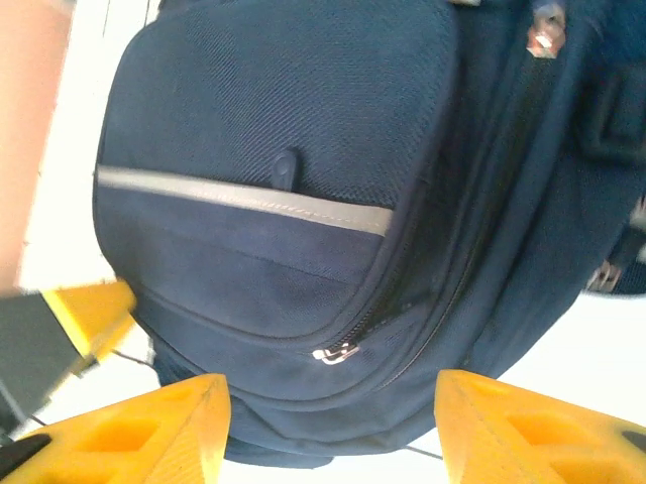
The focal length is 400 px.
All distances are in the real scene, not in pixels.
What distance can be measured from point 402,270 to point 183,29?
192 millimetres

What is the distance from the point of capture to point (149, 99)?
23.8cm

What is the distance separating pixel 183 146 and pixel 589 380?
0.23m

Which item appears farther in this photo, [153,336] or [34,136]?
[34,136]

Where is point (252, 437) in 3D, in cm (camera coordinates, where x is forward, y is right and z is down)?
(20.5, -3.6, 9.9)

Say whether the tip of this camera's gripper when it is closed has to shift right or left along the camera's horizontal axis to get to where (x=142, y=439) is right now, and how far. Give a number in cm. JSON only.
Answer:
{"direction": "left", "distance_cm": 3.4}

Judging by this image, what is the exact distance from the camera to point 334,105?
15.4cm

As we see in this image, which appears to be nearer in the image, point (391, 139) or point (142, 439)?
point (142, 439)

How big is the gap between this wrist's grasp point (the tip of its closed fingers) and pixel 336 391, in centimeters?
7.3

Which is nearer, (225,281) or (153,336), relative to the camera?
(225,281)

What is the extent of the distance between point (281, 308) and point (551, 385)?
0.14 meters

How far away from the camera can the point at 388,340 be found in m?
0.15

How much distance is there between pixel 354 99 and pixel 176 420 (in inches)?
4.84

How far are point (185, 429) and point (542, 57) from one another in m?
0.15

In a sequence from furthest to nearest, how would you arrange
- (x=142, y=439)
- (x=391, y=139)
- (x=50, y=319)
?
(x=50, y=319)
(x=391, y=139)
(x=142, y=439)

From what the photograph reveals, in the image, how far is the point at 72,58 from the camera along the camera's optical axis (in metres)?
0.57

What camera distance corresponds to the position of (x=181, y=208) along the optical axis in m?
0.20

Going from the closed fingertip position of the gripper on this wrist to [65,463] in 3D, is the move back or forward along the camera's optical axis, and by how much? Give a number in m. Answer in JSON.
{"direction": "back", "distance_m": 0.035}

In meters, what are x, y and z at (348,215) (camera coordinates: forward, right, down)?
(0.142, 0.009, -0.011)

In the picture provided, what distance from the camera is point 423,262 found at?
14.4cm

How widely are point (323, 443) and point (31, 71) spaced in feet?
2.36

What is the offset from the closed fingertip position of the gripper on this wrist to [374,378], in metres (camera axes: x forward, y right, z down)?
(0.061, 0.018, 0.017)

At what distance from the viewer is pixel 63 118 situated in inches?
21.89

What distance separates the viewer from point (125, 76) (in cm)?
25.9

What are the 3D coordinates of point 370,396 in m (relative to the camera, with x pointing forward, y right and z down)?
(0.167, 0.020, 0.063)

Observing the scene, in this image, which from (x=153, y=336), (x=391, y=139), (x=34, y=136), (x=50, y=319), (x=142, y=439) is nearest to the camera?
(x=142, y=439)

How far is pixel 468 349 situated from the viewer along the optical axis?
0.497 ft
